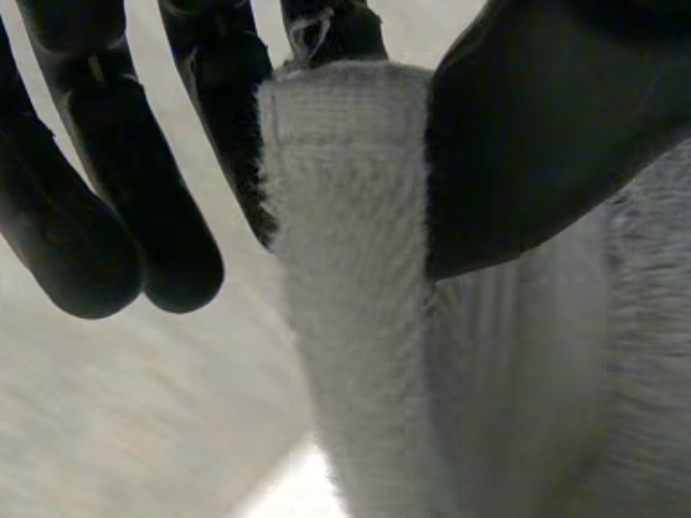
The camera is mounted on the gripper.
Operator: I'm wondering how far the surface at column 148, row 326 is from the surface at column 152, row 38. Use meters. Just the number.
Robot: 0.253
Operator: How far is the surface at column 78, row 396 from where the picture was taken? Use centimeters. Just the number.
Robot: 58.0
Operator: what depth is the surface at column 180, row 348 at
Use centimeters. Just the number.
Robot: 62.1
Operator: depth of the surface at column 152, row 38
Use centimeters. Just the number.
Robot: 62.4
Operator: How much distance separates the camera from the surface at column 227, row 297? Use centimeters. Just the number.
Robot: 64.3
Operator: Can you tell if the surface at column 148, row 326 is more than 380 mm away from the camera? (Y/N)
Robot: Y
